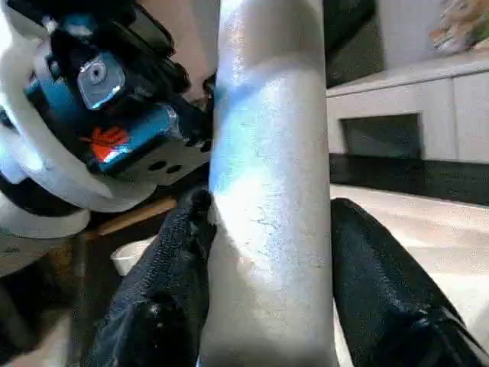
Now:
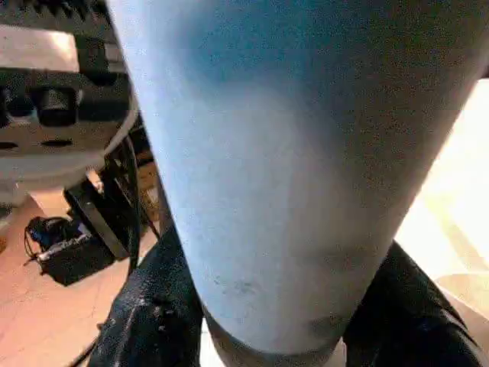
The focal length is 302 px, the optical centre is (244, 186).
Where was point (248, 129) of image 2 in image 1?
out of view
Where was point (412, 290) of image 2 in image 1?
on the gripper
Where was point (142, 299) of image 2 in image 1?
on the gripper
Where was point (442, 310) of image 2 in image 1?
on the gripper
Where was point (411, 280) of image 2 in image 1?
on the gripper
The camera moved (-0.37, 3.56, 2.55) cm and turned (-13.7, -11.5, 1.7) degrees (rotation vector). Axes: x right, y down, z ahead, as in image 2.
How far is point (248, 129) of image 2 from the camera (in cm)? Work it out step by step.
Match in image 1: out of view, so can't triangulate
Depth ≈ 4.2 cm
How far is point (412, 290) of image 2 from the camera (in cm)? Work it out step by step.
Match in image 1: it moves with the camera, so can't triangulate
Depth ≈ 7.4 cm
